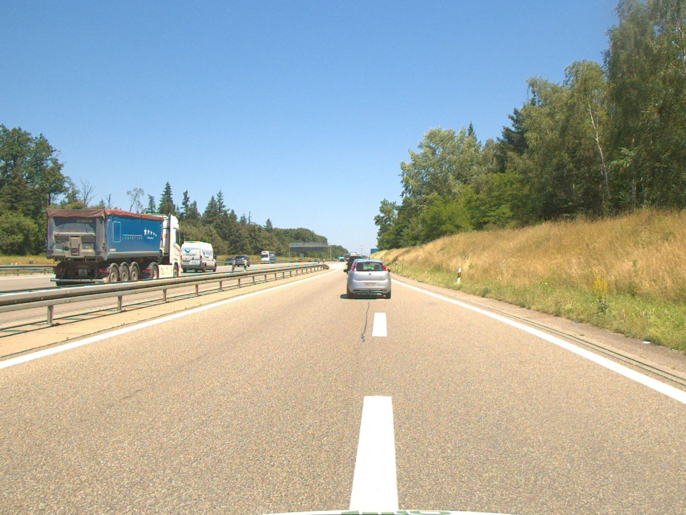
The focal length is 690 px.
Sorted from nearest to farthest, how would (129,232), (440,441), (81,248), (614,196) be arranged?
1. (440,441)
2. (81,248)
3. (129,232)
4. (614,196)

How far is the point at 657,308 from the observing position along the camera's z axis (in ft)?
50.5

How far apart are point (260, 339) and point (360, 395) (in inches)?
224

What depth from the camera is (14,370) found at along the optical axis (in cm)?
945

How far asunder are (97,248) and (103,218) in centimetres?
134

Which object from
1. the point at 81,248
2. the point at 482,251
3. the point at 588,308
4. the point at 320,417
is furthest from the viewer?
the point at 482,251

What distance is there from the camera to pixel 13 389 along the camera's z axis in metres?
8.07

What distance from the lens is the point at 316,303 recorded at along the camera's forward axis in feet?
77.2

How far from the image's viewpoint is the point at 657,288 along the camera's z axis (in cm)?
1708

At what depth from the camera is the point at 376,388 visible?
8289 millimetres

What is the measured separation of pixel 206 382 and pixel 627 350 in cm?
730

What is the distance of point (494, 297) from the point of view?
2600 cm

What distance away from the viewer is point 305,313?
63.4ft

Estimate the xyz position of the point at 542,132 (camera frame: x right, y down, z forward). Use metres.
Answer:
(17.25, -10.33, 59.53)

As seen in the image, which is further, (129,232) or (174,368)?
(129,232)

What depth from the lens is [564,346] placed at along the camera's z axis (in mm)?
12327

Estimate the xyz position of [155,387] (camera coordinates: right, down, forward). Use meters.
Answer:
(-2.22, 1.47, 8.27)

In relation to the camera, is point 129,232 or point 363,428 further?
point 129,232

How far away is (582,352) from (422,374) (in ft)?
12.0

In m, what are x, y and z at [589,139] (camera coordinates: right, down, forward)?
(19.39, -8.87, 54.00)

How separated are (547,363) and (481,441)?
16.0 ft

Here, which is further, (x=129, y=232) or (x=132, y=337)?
(x=129, y=232)

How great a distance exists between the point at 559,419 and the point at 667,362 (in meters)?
4.71
